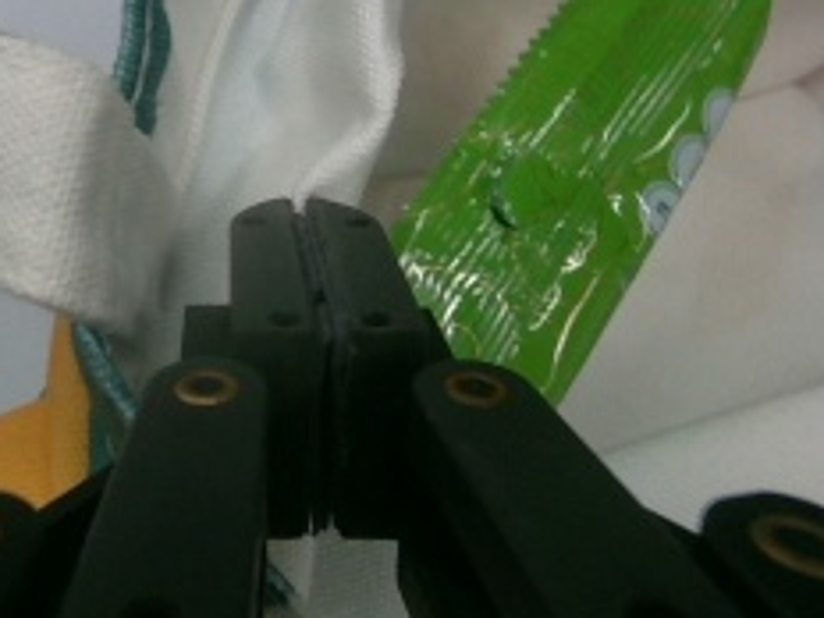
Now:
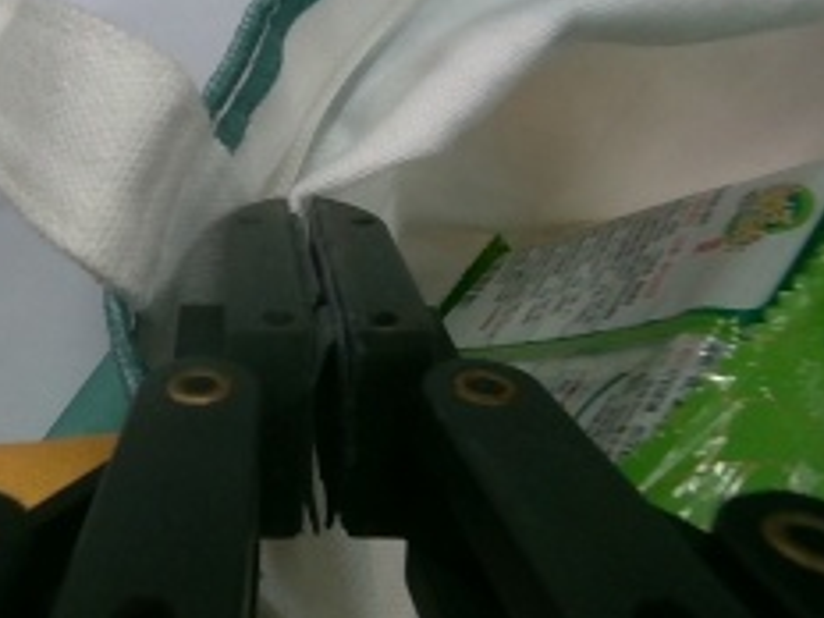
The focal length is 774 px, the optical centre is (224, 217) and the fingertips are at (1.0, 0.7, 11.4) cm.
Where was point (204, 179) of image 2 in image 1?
[133, 176]
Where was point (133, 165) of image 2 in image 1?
[72, 185]
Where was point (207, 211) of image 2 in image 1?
[144, 208]
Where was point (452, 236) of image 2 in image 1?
[393, 185]
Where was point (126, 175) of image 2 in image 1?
[68, 199]
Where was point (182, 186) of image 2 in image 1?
[119, 190]
